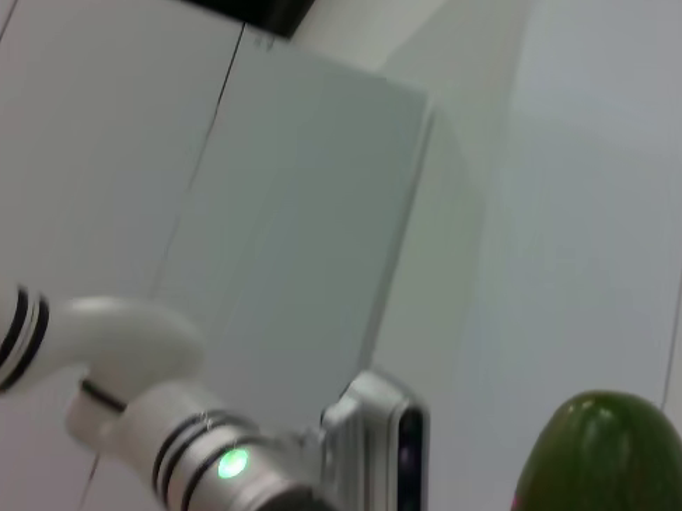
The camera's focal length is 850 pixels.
distance from camera to point x=530, y=66? I need it in m. Leave out the unit. 1.16
What's the 3D distance point x=549, y=301 to point x=72, y=21? I need it in m. Leave out the unit. 0.93
Could you estimate how far point x=399, y=31 is from the camera? I need it in m. Leave out the unit. 1.90
Camera distance of point x=158, y=178? I need it in m. Leave out the unit. 1.37
Please verify whether the lens is less than 0.58 metres from point x=25, y=192. no
